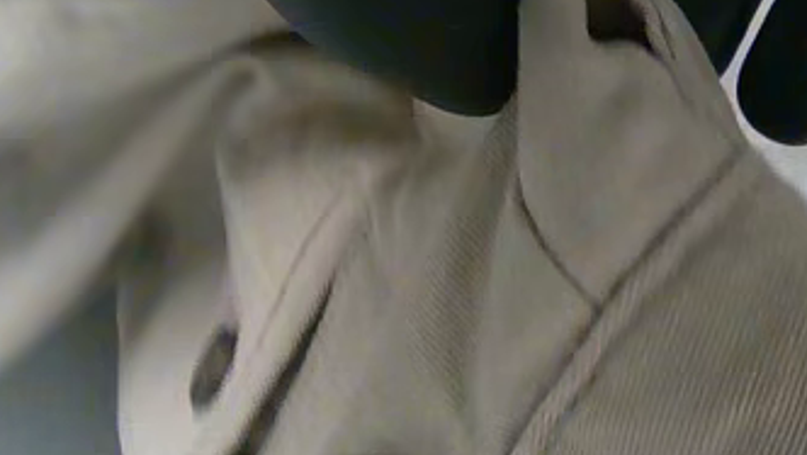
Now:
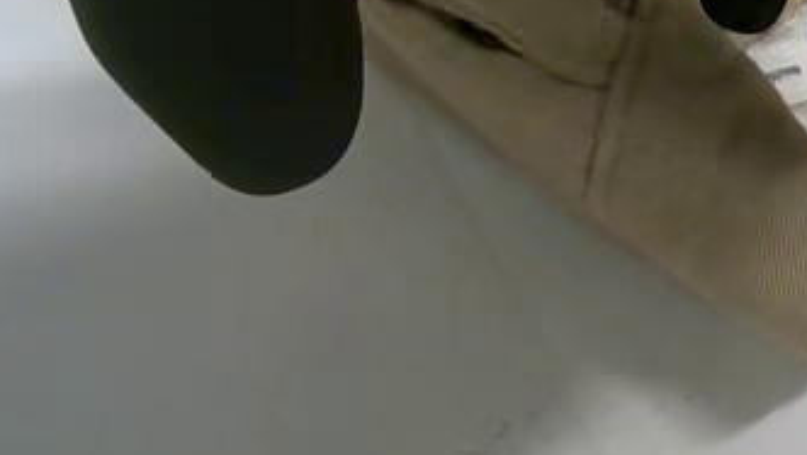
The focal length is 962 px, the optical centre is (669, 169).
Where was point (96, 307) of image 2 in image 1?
out of view
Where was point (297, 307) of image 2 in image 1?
out of view
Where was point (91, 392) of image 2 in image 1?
out of view
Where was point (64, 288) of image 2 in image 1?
out of view
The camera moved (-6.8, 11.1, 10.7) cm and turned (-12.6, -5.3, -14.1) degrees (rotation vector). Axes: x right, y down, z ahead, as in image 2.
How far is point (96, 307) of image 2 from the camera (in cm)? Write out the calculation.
Same point in image 1: out of view, so can't triangulate
Estimated depth ≈ 11.4 cm
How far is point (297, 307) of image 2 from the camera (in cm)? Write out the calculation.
Same point in image 1: out of view, so can't triangulate
Estimated depth ≈ 12.9 cm
